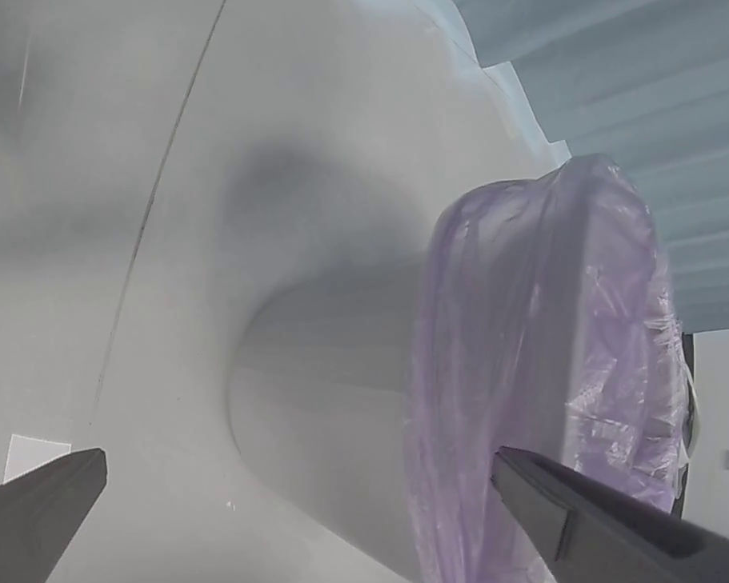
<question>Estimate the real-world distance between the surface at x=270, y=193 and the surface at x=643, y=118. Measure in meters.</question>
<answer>0.640 m.</answer>
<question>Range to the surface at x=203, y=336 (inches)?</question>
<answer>10.3 in.</answer>
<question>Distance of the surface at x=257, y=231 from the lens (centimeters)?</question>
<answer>29.8 cm.</answer>
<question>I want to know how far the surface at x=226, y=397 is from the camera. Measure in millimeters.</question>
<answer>274 mm.</answer>
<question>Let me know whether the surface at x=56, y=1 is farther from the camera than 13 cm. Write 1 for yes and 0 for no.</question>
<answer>1</answer>
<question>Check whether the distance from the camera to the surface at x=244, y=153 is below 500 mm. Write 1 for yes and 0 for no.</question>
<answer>1</answer>
